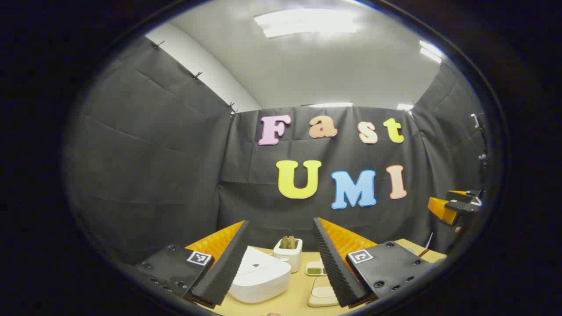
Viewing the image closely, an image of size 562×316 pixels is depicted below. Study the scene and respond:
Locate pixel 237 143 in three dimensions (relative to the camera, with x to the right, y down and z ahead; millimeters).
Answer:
(-419, -185, 1292)

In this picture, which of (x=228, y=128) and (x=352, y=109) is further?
(x=228, y=128)

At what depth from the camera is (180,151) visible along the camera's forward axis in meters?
0.799

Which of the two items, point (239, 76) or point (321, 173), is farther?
point (239, 76)

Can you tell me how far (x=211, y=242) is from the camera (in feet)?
0.281

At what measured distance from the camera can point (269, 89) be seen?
2.676m

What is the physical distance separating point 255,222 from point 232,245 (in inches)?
39.43

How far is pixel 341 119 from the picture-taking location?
110.9cm

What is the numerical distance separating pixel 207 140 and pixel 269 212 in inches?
33.19

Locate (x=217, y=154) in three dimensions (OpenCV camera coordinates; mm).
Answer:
(-580, -63, 1202)

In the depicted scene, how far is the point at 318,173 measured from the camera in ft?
3.282

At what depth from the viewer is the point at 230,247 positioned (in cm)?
8.4

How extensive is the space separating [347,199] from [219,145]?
120.6 cm

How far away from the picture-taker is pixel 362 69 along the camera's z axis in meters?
1.597

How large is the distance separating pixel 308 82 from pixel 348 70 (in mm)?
856

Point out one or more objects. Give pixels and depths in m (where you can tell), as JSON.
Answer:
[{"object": "white toaster", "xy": [288, 253], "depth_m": 0.522}, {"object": "white rice cooker", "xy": [259, 274]}]

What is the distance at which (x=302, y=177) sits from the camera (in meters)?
1.018
